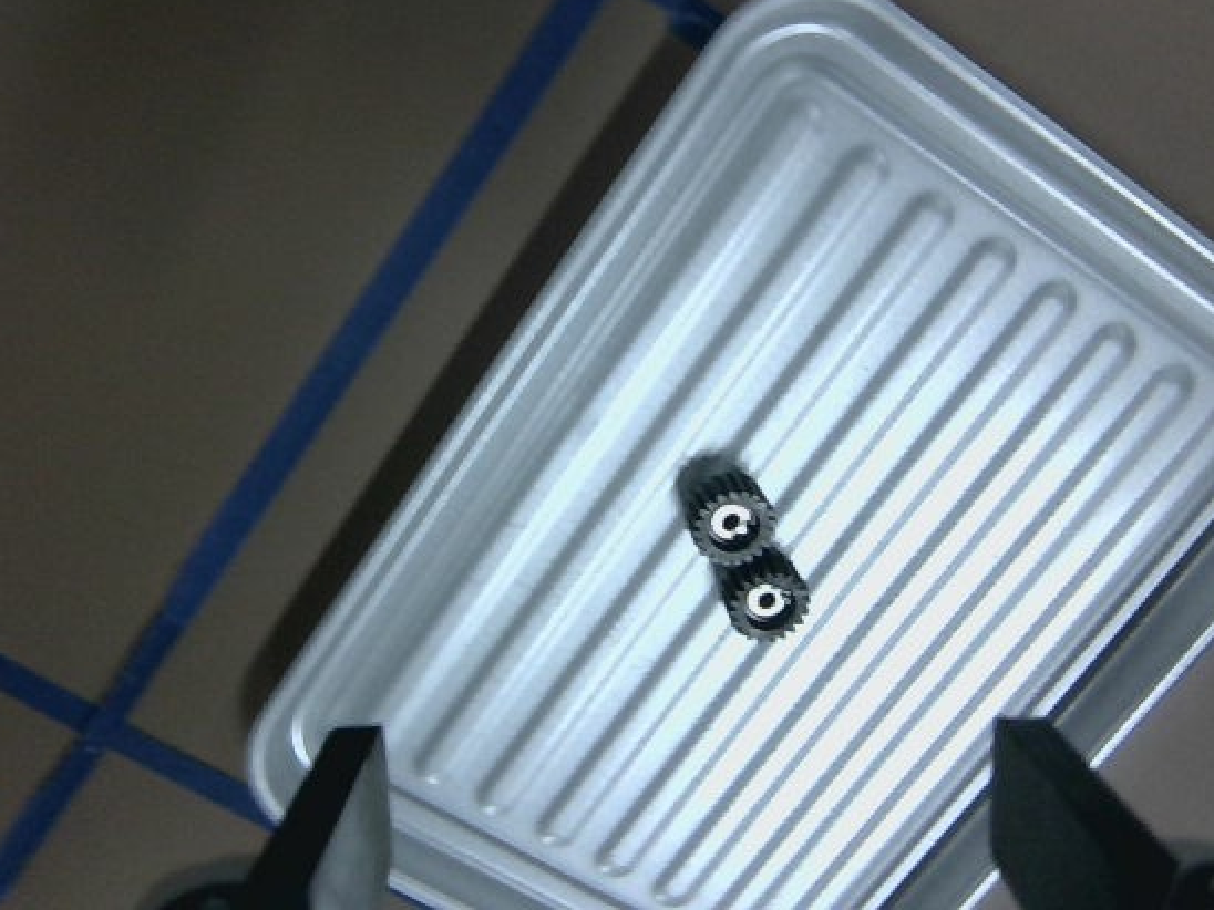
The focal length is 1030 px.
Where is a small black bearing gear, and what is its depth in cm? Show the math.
Position in the image: (763, 594)
Endpoints: (726, 611), (803, 581)
Size in pixels = sqrt((803 - 726)^2 + (611 - 581)^2) = 83 px
Actual size: about 2.1 cm
Distance from the camera = focal length * actual size / size in pixels = 1030 * 2.1 / 83 = 26.1 cm
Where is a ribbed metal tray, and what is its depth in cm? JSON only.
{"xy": [1013, 406], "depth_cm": 26.3}
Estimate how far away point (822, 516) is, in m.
0.270
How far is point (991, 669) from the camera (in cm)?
28.4
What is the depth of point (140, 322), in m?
0.251
